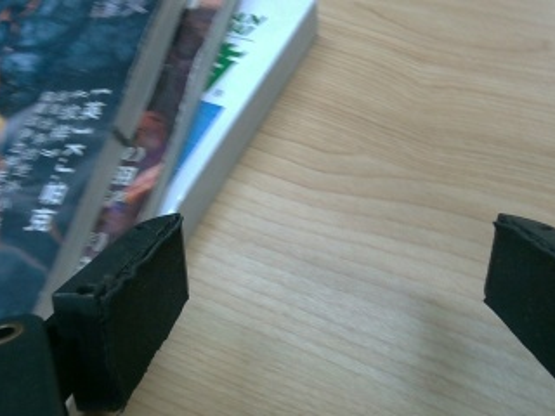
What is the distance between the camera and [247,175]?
0.512 ft

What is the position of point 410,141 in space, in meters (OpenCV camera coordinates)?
(0.056, -0.028, 0.154)

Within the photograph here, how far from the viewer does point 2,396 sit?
0.049 metres

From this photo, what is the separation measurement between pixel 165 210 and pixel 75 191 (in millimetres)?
27

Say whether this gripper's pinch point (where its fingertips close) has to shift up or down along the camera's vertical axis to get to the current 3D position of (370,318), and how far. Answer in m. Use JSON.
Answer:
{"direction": "down", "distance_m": 0.028}

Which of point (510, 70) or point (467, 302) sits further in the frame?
point (510, 70)

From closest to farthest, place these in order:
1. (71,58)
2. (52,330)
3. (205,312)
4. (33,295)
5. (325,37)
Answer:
(52,330)
(33,295)
(205,312)
(71,58)
(325,37)

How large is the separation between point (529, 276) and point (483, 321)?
53 mm

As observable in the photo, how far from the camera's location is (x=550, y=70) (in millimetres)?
162

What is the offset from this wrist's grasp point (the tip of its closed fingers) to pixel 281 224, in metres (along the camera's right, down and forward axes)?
(-0.015, -0.002, 0.032)

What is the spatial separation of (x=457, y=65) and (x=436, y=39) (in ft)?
0.065

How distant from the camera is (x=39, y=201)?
0.122 metres

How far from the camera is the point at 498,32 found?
177mm

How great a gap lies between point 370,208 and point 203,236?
0.211 feet

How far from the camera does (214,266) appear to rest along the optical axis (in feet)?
0.457

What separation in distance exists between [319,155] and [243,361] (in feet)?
0.276

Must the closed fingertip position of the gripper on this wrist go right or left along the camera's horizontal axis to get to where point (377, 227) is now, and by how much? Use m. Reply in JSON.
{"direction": "right", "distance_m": 0.020}

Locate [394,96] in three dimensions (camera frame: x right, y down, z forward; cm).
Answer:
(5.3, -5.0, 16.6)

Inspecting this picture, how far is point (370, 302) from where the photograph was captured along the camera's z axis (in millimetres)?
126

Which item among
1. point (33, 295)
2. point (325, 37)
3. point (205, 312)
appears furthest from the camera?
point (325, 37)

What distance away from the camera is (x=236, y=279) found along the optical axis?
136mm

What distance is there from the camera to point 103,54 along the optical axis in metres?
0.150

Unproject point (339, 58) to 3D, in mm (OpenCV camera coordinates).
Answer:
(30, -73, 181)

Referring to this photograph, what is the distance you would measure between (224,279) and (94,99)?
0.261 feet

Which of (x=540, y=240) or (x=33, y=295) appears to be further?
(x=33, y=295)

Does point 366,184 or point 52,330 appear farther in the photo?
point 366,184

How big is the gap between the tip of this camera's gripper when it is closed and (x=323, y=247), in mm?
26
